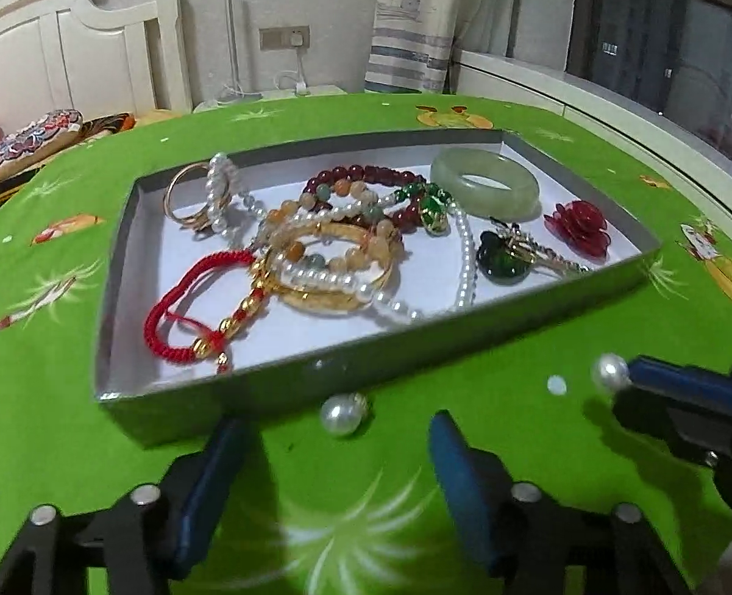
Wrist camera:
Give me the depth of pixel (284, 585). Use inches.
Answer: 3.3 in
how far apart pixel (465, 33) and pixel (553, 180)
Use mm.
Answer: 780 mm
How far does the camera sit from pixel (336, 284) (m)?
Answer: 0.151 m
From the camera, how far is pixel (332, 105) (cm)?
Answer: 42.4 cm
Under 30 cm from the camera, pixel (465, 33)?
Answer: no
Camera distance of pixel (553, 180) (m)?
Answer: 0.255 m
